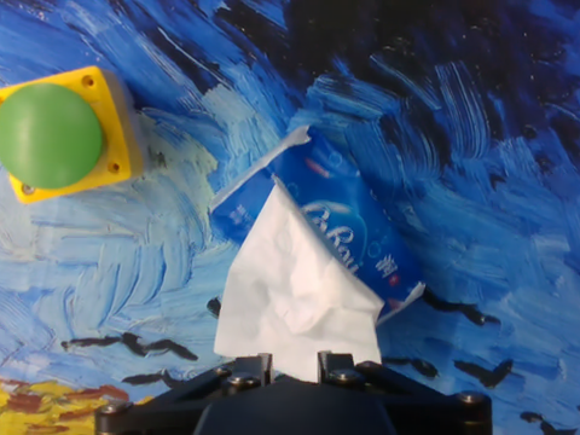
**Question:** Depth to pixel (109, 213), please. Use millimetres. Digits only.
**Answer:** 402

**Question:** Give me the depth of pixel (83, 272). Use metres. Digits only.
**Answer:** 0.406

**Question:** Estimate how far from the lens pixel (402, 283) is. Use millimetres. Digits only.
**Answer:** 376

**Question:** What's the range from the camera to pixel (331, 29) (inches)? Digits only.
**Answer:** 15.5

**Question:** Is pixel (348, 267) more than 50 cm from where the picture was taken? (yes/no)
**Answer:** No

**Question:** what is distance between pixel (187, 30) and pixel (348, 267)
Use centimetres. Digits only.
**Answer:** 20.2

